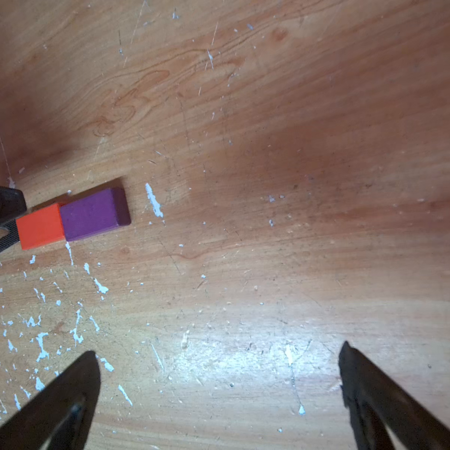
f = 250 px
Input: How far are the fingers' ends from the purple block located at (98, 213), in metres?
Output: I'd put it at 0.152 metres.
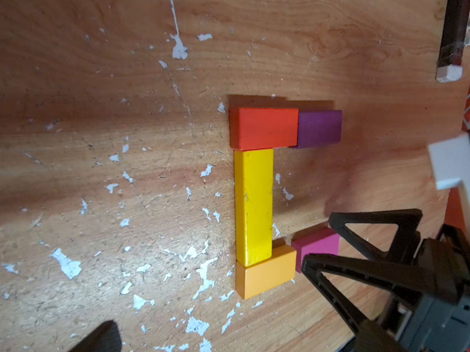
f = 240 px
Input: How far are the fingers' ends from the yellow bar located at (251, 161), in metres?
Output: I'd put it at 0.119 metres.
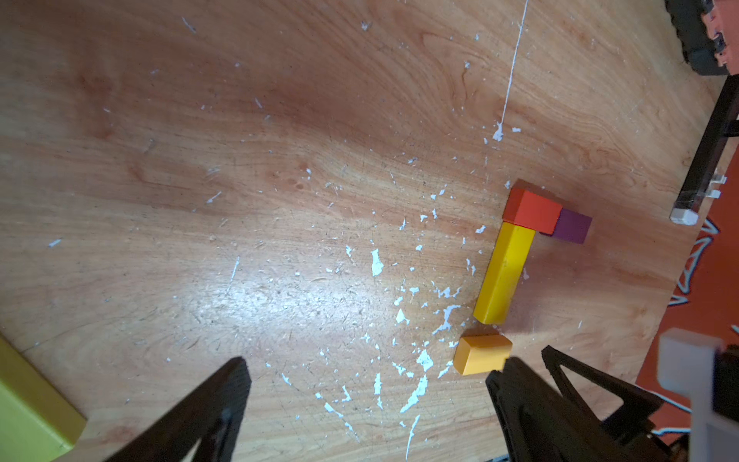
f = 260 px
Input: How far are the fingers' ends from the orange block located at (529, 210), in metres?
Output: I'd put it at 0.202 metres.
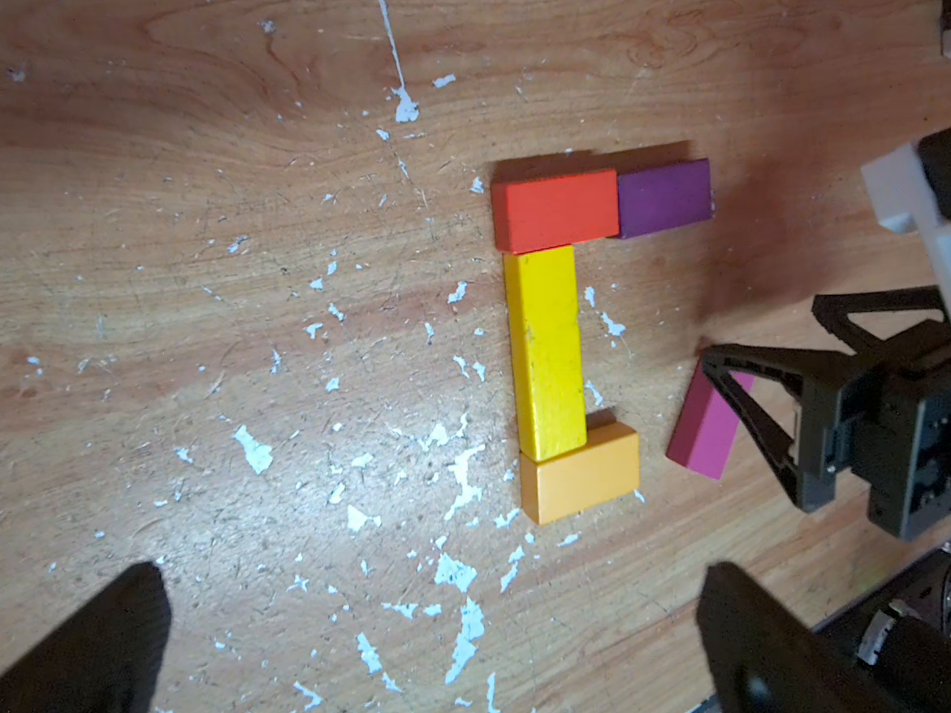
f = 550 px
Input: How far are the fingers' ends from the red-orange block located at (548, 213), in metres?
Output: I'd put it at 0.171 metres.
